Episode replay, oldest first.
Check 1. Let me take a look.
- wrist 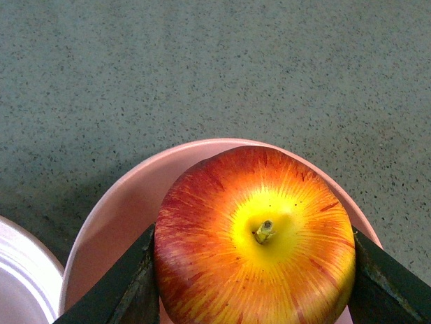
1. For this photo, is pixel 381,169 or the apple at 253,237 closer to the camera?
The apple at 253,237
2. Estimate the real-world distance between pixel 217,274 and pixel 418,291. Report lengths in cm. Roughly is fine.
5 cm
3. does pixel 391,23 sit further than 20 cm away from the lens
Yes
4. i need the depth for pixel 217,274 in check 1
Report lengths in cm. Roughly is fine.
7 cm
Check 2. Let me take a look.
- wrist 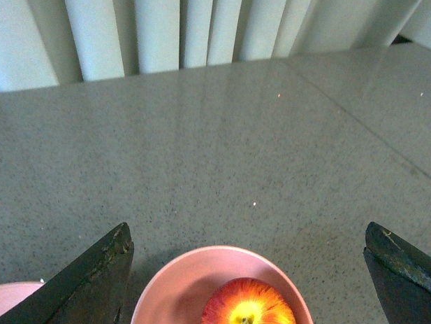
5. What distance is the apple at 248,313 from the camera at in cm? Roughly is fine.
19 cm
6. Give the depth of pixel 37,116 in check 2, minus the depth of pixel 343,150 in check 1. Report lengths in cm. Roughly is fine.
19 cm
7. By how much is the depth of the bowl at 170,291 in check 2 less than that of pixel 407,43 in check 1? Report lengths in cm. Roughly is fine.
8 cm
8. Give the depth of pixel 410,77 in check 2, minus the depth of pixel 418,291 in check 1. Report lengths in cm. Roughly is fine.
65 cm
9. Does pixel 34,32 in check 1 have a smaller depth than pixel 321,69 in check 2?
Yes
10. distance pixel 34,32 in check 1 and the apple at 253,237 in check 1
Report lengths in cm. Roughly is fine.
26 cm
